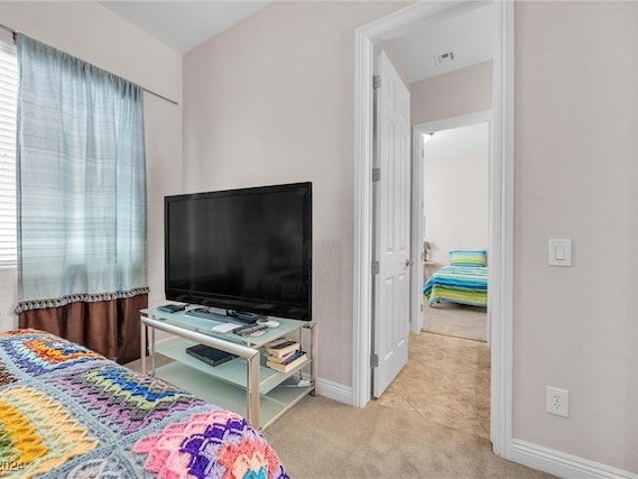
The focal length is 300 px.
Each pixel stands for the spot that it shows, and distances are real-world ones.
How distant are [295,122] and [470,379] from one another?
2354mm

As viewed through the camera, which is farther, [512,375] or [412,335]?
[412,335]

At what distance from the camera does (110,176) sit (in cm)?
232

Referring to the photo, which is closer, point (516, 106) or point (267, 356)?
point (516, 106)

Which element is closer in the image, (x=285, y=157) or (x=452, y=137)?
(x=285, y=157)

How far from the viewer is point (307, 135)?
6.91 ft

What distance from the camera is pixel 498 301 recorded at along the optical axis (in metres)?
1.47

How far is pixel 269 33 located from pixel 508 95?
1.79 m

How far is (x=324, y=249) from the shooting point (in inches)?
81.4

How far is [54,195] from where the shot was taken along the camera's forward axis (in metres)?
2.04

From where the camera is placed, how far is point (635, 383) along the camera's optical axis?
4.03 feet

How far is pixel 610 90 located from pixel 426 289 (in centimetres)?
398

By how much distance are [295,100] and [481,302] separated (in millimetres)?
3857

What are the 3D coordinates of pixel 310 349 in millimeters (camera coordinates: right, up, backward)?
(-63, -777, -2119)

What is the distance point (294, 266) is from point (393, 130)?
4.15 ft

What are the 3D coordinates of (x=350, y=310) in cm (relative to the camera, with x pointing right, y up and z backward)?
(21, -46, -196)

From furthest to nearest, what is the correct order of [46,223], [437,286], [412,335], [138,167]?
[437,286]
[412,335]
[138,167]
[46,223]

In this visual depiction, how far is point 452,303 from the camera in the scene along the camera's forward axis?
16.3 feet

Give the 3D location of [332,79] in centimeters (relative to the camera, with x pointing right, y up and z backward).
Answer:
(9, 107, -200)

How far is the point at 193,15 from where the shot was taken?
7.94 ft

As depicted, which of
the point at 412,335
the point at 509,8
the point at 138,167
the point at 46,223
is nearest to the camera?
the point at 509,8

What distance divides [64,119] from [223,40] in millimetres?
1389

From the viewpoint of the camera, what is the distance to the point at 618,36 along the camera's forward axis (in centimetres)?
125
